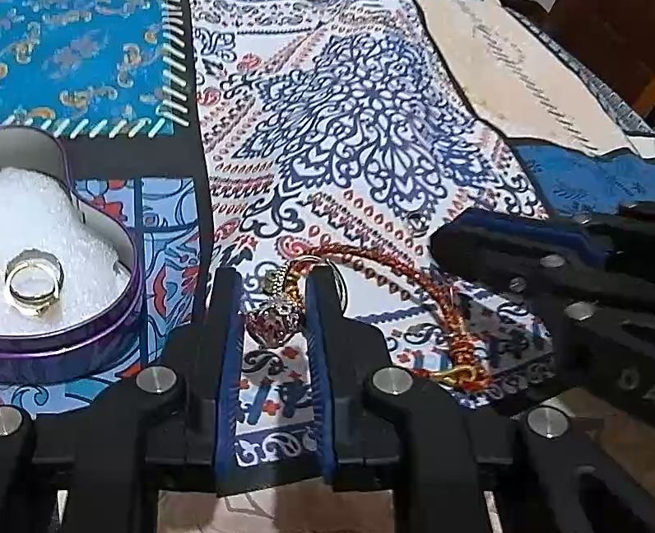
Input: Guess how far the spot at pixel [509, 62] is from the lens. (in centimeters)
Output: 37.7 cm
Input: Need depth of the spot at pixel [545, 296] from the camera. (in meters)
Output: 0.139 m
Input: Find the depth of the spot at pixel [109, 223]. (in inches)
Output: 6.7 in
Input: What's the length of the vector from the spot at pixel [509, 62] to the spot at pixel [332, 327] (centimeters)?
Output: 36.1 cm
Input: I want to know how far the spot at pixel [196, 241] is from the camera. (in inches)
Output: 8.2 in
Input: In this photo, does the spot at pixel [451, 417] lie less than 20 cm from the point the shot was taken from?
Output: yes
